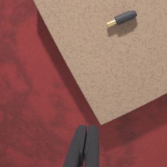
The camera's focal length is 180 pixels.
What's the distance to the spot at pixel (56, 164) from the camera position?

about 29.3 cm

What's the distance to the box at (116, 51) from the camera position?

about 19.7 cm

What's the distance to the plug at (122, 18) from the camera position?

about 17.7 cm

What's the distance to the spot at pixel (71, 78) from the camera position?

about 25.1 cm

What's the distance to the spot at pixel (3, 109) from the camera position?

about 27.6 cm

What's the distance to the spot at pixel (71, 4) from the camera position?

about 18.8 cm

